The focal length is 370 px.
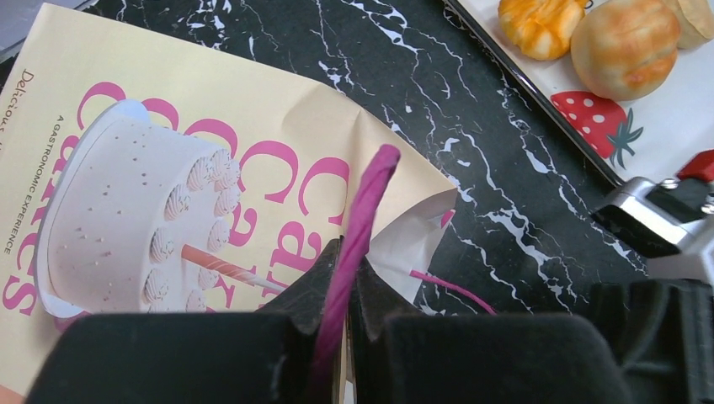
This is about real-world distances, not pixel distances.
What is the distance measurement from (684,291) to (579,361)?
176 millimetres

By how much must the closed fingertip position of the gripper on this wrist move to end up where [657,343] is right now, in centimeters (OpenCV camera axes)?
(13.7, 4.2, 0.9)

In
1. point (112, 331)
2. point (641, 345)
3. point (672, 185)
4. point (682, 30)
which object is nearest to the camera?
point (112, 331)

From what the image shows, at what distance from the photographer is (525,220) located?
12.26 inches

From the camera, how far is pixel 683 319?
0.502 ft

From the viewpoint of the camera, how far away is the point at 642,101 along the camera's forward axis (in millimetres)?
316

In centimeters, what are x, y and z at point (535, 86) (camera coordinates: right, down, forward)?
(15.6, -10.1, 30.5)

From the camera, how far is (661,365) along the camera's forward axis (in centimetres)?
15.5

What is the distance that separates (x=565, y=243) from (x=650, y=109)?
14.1 centimetres

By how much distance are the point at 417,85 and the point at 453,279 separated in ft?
0.567

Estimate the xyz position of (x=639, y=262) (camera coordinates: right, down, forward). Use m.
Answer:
(0.246, 0.048, 0.306)

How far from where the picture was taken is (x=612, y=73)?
0.280 meters

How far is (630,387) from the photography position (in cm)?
15.8

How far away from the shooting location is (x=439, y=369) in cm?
3.1

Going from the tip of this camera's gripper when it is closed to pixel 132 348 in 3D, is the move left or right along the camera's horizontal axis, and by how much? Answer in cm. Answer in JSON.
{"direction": "left", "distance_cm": 1.7}

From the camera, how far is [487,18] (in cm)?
32.3

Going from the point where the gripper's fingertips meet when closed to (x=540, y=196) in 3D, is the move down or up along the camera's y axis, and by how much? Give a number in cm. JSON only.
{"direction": "up", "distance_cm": 2.7}

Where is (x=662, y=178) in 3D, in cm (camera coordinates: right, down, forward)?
(26.7, -2.4, 30.7)

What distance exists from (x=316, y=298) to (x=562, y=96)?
324 millimetres

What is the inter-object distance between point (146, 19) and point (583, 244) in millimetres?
441

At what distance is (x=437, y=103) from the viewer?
1.059 ft

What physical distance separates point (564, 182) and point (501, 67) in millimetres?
116

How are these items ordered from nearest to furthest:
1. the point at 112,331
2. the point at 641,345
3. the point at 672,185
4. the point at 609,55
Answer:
the point at 112,331, the point at 641,345, the point at 672,185, the point at 609,55

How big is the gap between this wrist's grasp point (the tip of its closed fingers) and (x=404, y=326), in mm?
115

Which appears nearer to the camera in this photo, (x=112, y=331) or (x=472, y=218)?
(x=112, y=331)

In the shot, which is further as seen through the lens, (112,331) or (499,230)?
(499,230)
